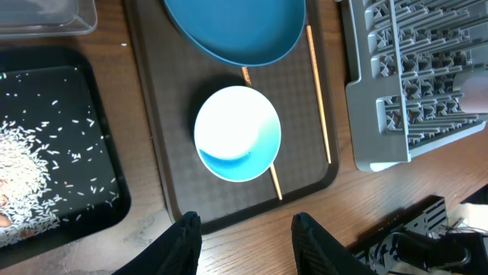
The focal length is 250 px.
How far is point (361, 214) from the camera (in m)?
0.489
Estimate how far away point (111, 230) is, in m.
0.291
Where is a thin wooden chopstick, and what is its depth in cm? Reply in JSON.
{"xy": [248, 81], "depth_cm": 37.0}
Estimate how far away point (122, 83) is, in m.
0.295
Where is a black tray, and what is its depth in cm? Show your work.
Location: (48, 71)
Opposite edges: (65, 47), (65, 243)
Span in pixels = 243 - 47 = 196 px
Real span ~ 20.0 cm
Depth = focal length * real span / span in pixels = 250 * 20.0 / 196 = 25.5 cm
